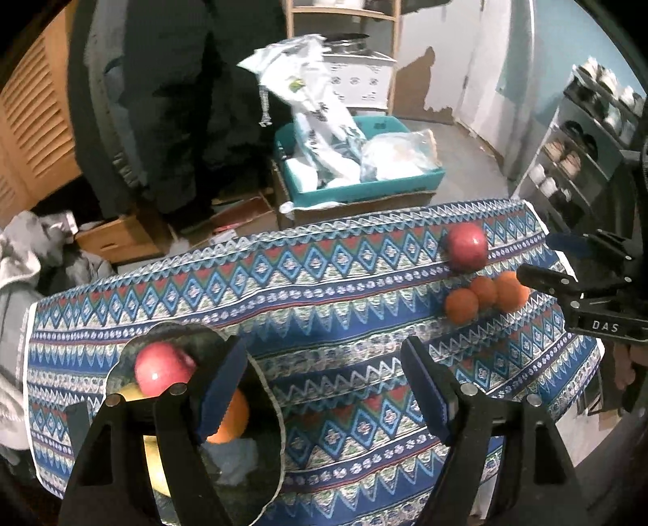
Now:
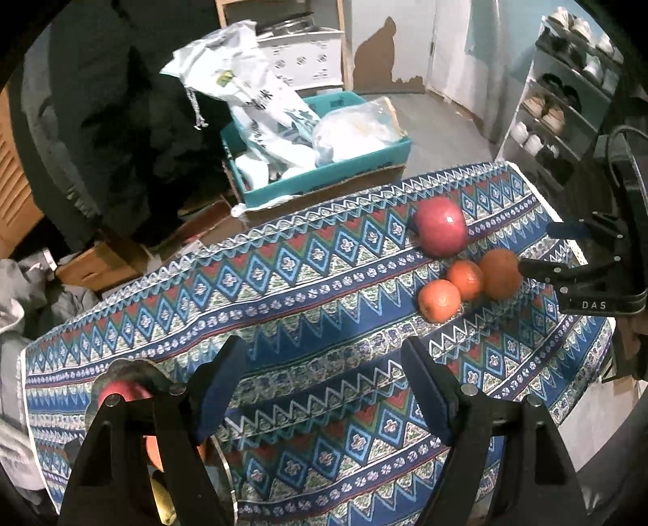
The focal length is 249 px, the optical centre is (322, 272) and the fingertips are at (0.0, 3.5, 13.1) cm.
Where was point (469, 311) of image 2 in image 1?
[483, 319]
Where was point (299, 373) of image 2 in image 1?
[345, 351]
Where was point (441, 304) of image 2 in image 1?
[465, 308]
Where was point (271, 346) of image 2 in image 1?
[323, 325]
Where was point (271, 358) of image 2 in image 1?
[322, 336]
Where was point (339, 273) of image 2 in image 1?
[383, 273]
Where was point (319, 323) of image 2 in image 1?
[365, 312]
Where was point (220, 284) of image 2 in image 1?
[281, 266]
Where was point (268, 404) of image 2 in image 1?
[312, 376]
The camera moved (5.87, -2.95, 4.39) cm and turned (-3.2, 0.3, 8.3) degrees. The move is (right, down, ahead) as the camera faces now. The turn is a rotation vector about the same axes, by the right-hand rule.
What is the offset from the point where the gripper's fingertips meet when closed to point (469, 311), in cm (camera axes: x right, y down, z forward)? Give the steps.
In image 1: (483, 319)
Lens distortion: large, but it mostly cancels out here
Without the rotation = (483, 319) rotated by (3.2, -0.3, -8.3) degrees = (484, 281)
Parallax in y = 281 - 311 = -30 px
Pixels from centre = 281 - 272 = 9 px
Depth = (focal length * move down - pixels from centre * move ahead) / parallax = (249 * (-2.95) - 9 * 4.39) / (-30) = (-734.55 - 39.51) / (-30) = -774.06 / (-30) = 25.8 cm
Right of the camera: about 17.6 cm
Down from the camera: about 4.7 cm
Offset = (right, down, depth) - fingertips = (17.6, 4.7, 25.8) - (0.0, 3.5, 13.1) = (17.6, 1.2, 12.7) cm
Between the fingers? no
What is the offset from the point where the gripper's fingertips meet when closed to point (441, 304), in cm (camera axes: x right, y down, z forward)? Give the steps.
In image 1: (465, 308)
Lens distortion: large, but it mostly cancels out here
Without the rotation = (465, 308) rotated by (3.2, -0.3, -8.3) degrees = (465, 273)
Parallax in y = 273 - 304 = -31 px
Pixels from centre = 273 - 272 = 1 px
Depth = (focal length * move down - pixels from centre * move ahead) / parallax = (249 * (-2.95) - 1 * 4.39) / (-31) = (-734.55 - 4.39) / (-31) = -738.94 / (-31) = 23.8 cm
Right of the camera: about 12.5 cm
Down from the camera: about 3.3 cm
Offset = (right, down, depth) - fingertips = (12.5, 3.3, 23.8) - (0.0, 3.5, 13.1) = (12.5, -0.2, 10.7) cm
Between the fingers? no
